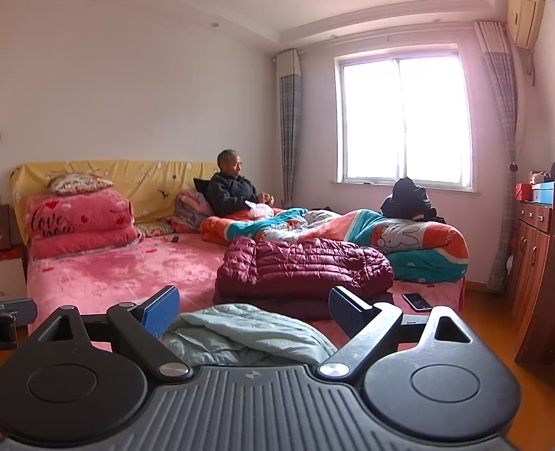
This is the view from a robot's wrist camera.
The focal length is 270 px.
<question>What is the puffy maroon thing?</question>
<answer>It is a folded quilted cover, like a puffy quilt.</answer>
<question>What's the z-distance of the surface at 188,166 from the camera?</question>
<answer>2225 mm.</answer>
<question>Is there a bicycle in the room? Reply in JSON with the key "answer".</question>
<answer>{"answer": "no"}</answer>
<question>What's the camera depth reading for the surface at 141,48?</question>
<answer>1747 mm.</answer>
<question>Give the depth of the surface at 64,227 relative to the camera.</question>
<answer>1092 mm.</answer>
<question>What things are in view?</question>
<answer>There is a bed, pillows, quilts, a seated person, a phone, a window, curtains, a wooden cabinet and a black gripper.</answer>
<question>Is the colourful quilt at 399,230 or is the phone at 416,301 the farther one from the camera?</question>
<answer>The colourful quilt.</answer>
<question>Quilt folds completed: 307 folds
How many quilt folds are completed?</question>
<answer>307 folds have been completed.</answer>
